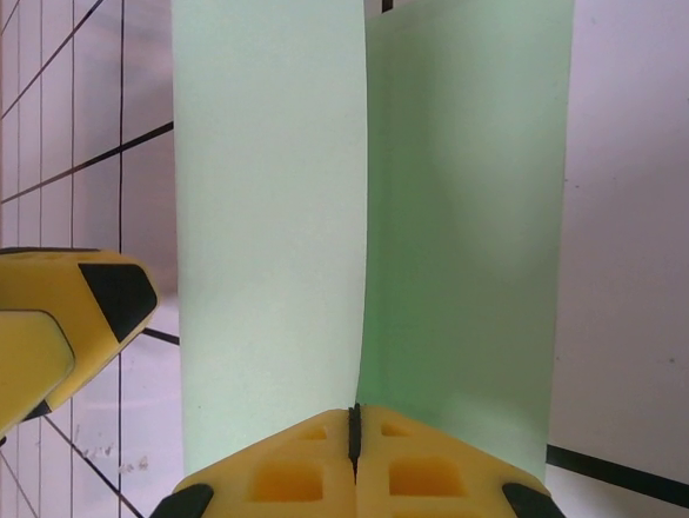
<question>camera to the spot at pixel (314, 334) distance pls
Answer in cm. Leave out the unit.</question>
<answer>13.5</answer>
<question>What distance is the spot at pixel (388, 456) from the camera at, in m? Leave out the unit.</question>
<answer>0.071</answer>
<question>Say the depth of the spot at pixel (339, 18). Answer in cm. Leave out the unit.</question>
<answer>12.4</answer>
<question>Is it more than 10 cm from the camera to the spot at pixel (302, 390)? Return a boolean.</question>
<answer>True</answer>
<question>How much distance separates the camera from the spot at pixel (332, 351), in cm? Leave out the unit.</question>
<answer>13.1</answer>
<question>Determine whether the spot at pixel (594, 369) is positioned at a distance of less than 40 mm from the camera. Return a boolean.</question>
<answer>False</answer>
